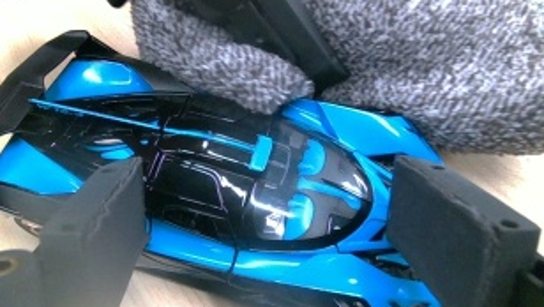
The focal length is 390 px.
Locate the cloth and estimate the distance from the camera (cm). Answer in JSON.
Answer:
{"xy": [461, 64], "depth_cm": 12.1}

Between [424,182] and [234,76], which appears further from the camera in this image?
[234,76]

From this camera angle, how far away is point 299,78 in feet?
0.409

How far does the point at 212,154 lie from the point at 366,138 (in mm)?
48

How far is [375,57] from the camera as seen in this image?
0.124 meters

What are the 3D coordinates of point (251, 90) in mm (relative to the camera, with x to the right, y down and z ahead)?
(-7, -19, 119)

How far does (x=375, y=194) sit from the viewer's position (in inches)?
4.36

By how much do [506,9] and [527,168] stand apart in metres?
0.059

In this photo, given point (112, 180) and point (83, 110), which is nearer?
point (112, 180)

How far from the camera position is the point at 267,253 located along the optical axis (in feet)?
0.323

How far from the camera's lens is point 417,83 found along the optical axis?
12.4 cm

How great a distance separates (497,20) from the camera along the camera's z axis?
119 mm

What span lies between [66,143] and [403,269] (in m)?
0.102

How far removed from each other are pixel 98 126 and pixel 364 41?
8.6 centimetres

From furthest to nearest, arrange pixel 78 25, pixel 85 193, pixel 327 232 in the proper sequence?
pixel 78 25, pixel 327 232, pixel 85 193

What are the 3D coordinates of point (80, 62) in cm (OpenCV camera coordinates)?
(-6.6, -3.2, 12.7)

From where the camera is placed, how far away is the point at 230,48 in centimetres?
12.0

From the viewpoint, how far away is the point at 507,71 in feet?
0.386
